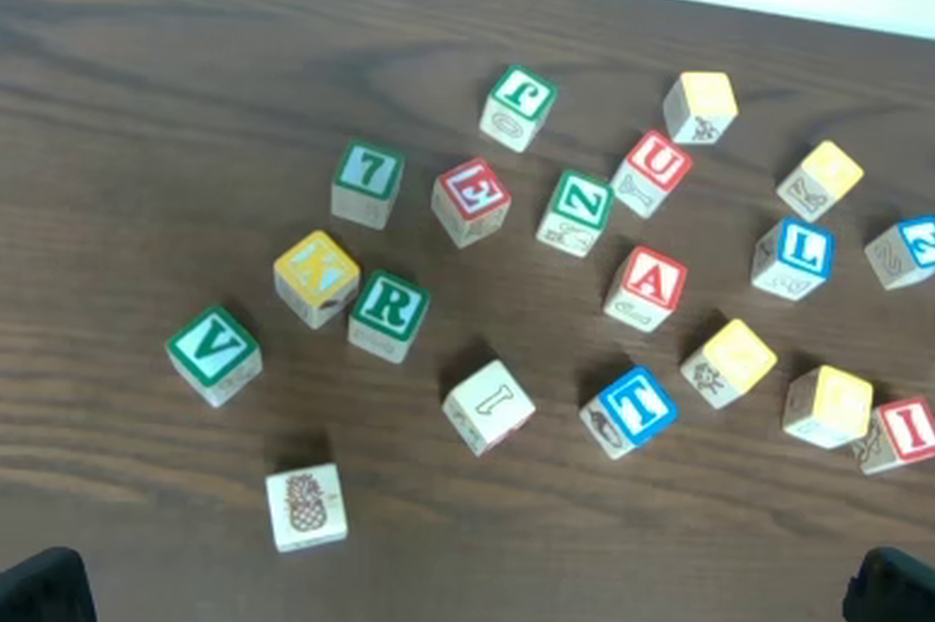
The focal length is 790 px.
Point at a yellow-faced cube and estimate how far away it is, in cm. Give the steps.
Location: (316, 267)
Edge pixels: (288, 305), (343, 250)
Size in pixels = √((343 − 288)² + (305 − 250)²) = 78 px
Physical size ≈ 3.7 cm
Distance from the camera = focal length × physical size ÷ size in pixels = 790 × 3.7 ÷ 78 = 37.5 cm
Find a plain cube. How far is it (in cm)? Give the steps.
Location: (308, 523)
Edge pixels: (299, 469), (314, 545)
Size in pixels = √((314 − 299)² + (545 − 469)²) = 77 px
Physical size ≈ 3.2 cm
Distance from the camera = focal length × physical size ÷ size in pixels = 790 × 3.2 ÷ 77 = 32.8 cm
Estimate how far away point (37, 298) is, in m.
0.377
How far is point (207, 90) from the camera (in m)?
0.438
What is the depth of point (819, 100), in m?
0.514
